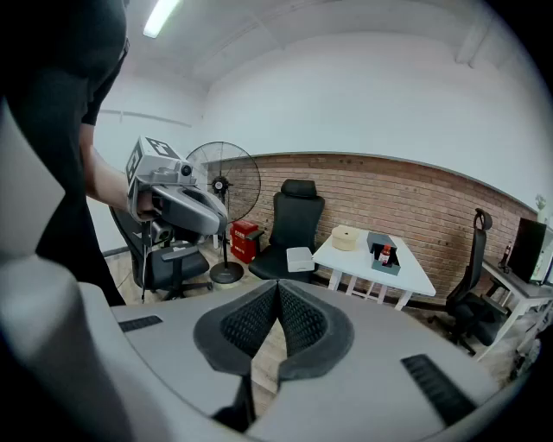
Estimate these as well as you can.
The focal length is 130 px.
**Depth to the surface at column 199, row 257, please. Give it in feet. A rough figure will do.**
3 ft.

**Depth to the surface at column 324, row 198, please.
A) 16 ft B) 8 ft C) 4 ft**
C) 4 ft

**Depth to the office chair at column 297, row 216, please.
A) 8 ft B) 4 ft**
B) 4 ft

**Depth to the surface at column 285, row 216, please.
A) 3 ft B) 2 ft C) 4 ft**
C) 4 ft

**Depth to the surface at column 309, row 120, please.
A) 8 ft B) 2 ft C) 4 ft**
C) 4 ft

